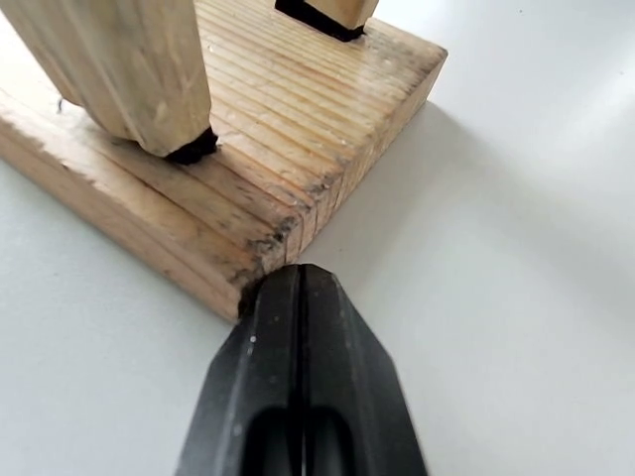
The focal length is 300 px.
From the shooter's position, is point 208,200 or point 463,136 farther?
point 463,136

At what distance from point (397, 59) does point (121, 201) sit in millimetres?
130

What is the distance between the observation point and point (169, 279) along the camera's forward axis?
0.10m

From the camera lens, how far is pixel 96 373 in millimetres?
83

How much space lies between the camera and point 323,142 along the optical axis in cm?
10.3

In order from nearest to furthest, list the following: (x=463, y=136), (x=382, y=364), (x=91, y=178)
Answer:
(x=382, y=364) < (x=91, y=178) < (x=463, y=136)

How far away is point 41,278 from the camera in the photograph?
0.09 metres

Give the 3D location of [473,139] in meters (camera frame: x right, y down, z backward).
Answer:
(0.081, -0.057, -0.148)

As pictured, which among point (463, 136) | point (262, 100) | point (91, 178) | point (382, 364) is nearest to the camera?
point (382, 364)

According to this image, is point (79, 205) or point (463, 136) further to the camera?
point (463, 136)

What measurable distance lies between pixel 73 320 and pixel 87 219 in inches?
1.34

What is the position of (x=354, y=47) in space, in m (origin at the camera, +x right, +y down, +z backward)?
(0.021, -0.096, -0.139)

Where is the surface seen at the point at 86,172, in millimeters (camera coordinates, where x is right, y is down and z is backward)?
(-62, -23, -85)

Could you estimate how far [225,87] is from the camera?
0.357ft

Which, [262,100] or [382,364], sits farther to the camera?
[262,100]

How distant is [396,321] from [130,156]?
0.314 ft

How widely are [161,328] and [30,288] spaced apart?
0.139ft

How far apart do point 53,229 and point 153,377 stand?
0.06 metres

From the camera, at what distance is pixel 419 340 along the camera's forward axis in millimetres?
94

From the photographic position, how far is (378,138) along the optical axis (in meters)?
0.12

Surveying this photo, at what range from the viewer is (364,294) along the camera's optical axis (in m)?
0.10

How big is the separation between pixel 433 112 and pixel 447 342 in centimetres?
11.9

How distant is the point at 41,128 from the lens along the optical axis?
90 millimetres
